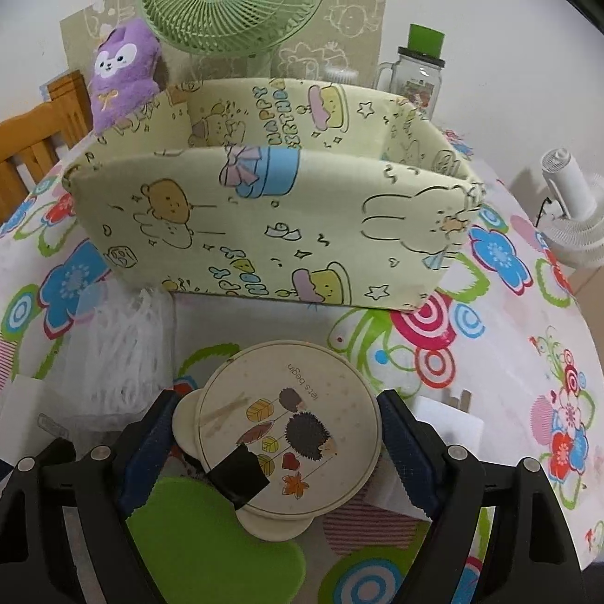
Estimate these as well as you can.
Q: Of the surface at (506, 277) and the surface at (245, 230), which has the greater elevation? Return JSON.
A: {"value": "surface at (245, 230)"}
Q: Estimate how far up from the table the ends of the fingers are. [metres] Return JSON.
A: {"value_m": 0.017}
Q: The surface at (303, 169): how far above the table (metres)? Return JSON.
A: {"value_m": 0.094}
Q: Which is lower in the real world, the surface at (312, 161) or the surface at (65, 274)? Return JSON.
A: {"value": "surface at (65, 274)"}
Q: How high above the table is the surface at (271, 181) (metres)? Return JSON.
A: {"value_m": 0.089}
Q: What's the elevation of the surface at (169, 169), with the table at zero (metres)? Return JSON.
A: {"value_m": 0.095}
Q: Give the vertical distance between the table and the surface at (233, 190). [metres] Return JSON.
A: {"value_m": 0.084}
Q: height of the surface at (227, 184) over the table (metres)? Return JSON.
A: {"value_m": 0.087}
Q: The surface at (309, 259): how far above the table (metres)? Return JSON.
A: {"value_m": 0.045}
